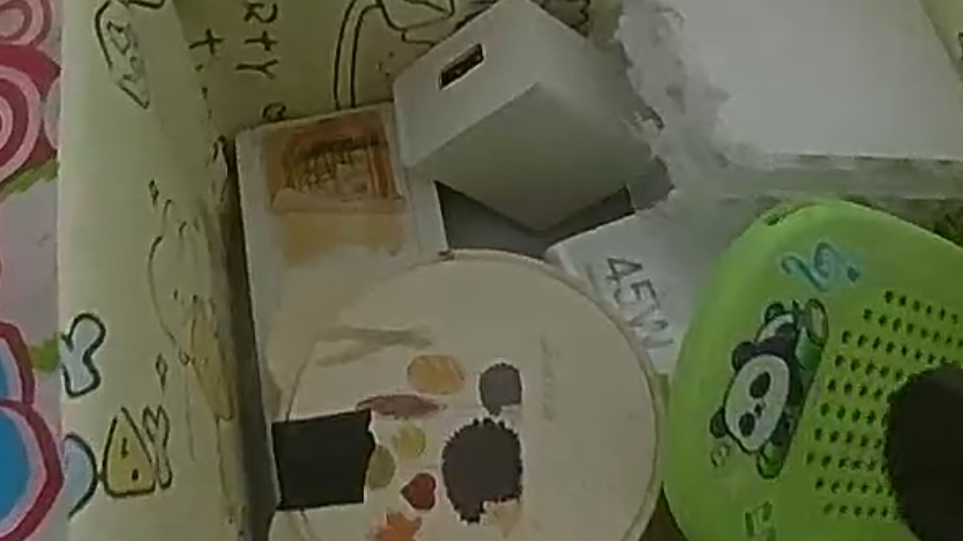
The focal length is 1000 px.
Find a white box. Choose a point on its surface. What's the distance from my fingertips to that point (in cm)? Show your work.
Where the fingertips would meet: pixel (397, 528), depth ≈ 13.1 cm
White box: pixel (512, 112), depth ≈ 19.8 cm
Forward = object depth - fingertip depth = 19.8 - 13.1 = 6.7 cm
Right of the fingertips ≈ 2.3 cm
Down from the fingertips ≈ -6.6 cm
Straight-line distance = sqrt(forward^2 + right^2 + down^2) = sqrt(6.7^2 + 2.3^2 + (-6.6)^2) = 9.7 cm
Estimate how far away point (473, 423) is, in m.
0.18
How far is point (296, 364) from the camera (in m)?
0.20
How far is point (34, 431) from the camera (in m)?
0.23
